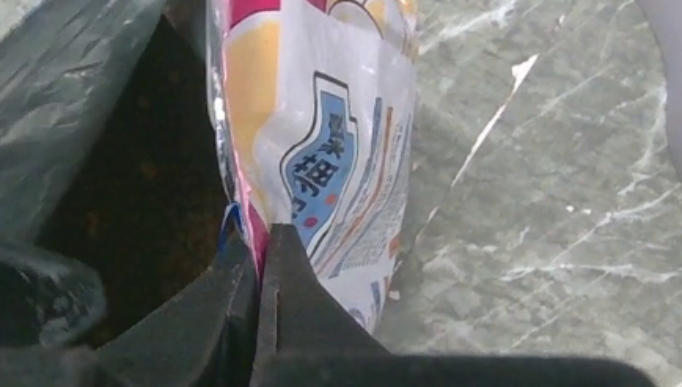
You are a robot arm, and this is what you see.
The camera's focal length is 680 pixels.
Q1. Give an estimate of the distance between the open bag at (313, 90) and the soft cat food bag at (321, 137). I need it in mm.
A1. 12mm

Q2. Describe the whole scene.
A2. Dark gripper jaws at the bottom of the view are at the edge of a mostly white plastic package with yellow, pink and blue printing. To the left is a dark, translucent plastic bag with a shadowy interior. The surface on the right is grey-green with white marble-like veins, and part of a pale object shows at the right edge.

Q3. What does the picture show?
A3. A gripper at a colourful printed plastic package, beside a dark plastic bag on a marbled grey surface.

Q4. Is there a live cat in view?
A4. No, there isn't.

